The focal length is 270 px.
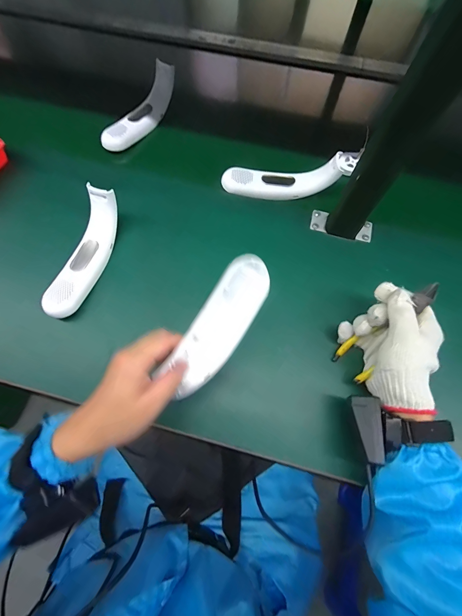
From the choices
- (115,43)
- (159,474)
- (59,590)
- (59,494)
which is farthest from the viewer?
(115,43)

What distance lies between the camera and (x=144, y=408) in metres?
0.248

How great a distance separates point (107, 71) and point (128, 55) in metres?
0.104

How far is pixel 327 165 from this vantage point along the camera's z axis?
1.479ft

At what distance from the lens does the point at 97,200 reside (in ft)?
1.319

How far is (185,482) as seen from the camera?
48.8 centimetres

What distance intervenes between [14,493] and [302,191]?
0.544m

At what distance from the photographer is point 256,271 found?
28.1 centimetres

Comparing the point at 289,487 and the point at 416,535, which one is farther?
the point at 289,487

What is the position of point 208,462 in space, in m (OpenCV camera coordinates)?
(-0.044, 0.304, 0.522)

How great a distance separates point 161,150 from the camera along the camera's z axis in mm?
539

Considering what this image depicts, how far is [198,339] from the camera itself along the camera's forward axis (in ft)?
0.913

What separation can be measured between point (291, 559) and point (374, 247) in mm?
518

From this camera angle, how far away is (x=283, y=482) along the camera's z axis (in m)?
0.500

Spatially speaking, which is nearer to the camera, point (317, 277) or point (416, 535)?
point (416, 535)

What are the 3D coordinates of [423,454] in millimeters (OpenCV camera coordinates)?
(198, 151, 273)

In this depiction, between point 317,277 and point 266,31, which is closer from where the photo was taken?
point 317,277

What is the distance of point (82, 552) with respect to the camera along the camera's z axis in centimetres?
42.3

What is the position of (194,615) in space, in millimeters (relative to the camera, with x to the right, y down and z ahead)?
(-36, 300, 258)

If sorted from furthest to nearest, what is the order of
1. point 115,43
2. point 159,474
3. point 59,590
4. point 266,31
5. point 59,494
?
point 266,31 → point 115,43 → point 159,474 → point 59,590 → point 59,494

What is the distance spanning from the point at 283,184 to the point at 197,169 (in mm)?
192

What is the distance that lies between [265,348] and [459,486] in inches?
10.86

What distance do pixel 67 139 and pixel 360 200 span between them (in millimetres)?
570
